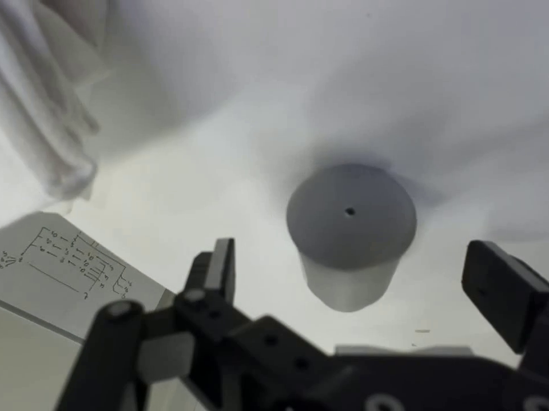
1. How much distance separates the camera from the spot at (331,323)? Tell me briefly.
In this image, the depth of the spot at (331,323) is roughly 29.5 centimeters.
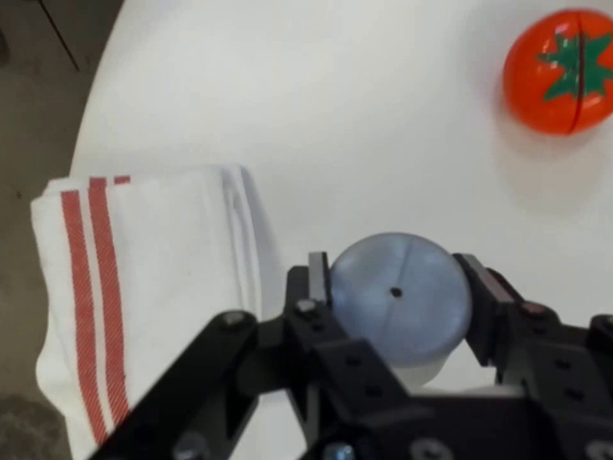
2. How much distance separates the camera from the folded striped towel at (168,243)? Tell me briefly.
In this image, the depth of the folded striped towel at (168,243) is roughly 26.0 centimeters.
